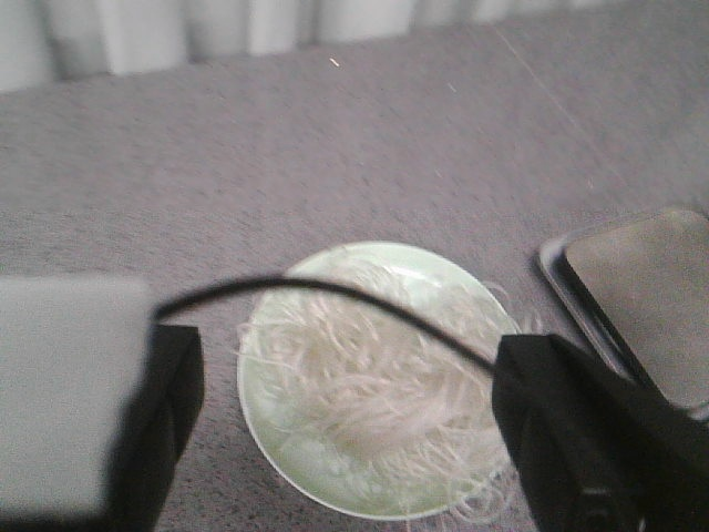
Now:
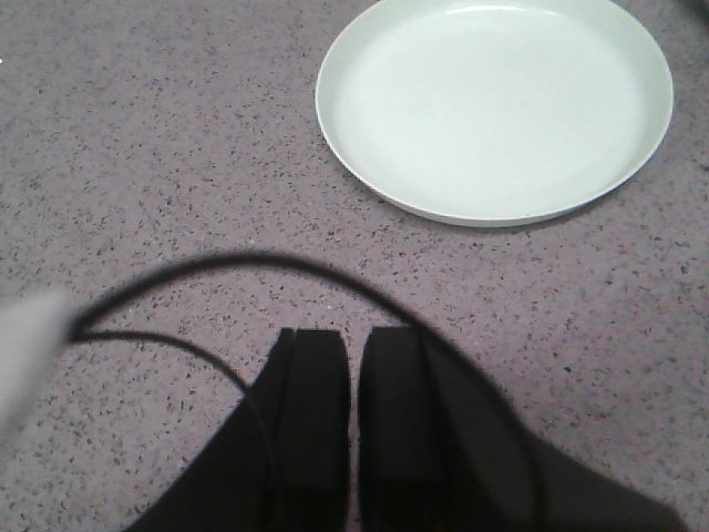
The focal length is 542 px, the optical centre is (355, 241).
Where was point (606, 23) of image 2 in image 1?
[481, 302]
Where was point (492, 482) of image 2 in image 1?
on the gripper
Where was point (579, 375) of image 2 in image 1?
out of view
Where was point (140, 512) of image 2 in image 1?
out of view
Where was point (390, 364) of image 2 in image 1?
on the gripper
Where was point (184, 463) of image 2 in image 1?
out of view
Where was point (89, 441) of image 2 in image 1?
out of view
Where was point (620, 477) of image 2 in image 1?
out of view
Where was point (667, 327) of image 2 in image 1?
out of view
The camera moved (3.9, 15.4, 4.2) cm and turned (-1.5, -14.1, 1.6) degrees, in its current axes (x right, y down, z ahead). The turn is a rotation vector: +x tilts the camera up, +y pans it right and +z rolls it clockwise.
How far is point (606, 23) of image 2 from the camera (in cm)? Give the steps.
In image 1: (481, 302)
Lens distortion: small
With the camera's turn undone = (481, 302) rotated by (1.5, 14.1, -1.6) degrees = (635, 287)
Parallax in y = 287 − 23 = 264 px
Pixels from centre = 287 − 241 = 46 px
Depth = (focal length × move down − pixels from centre × move ahead) ÷ parallax = (542 × 15.4 − 46 × 4.2) ÷ 264 = (8346.8 − 193.2) ÷ 264 = 8153.6 ÷ 264 = 30.9 cm
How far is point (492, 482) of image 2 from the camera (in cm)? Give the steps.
In image 1: it moves with the camera, so can't triangulate
Estimated depth ≈ 6.8 cm
